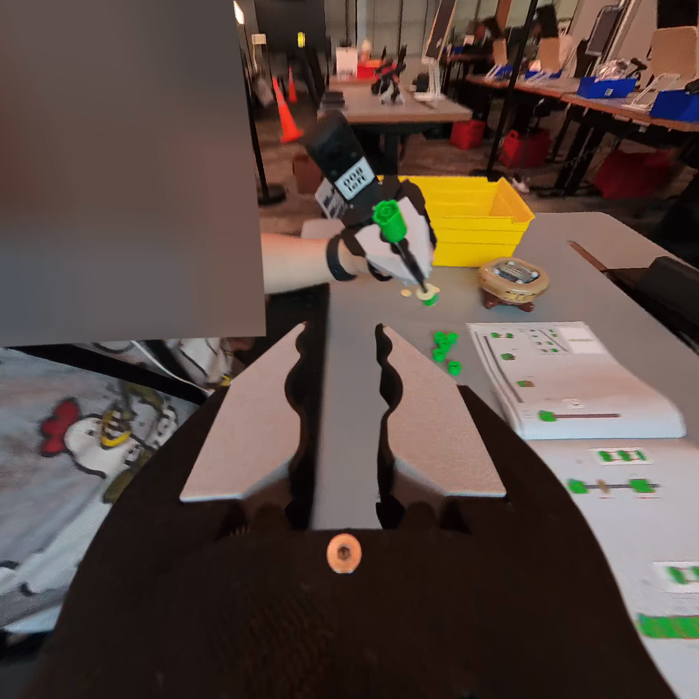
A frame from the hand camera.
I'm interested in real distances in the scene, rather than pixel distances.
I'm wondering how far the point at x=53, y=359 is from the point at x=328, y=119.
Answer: 28.7 cm
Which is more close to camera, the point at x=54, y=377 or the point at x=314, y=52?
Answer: The point at x=54, y=377
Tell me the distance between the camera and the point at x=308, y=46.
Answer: 462.1 cm
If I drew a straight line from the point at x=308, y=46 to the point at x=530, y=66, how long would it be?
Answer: 350.6 cm
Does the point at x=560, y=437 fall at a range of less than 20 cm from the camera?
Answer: No
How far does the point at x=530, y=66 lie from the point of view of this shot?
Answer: 303.3 cm
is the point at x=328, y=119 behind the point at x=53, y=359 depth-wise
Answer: Yes
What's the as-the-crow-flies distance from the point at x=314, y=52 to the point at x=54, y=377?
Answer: 625.7 cm
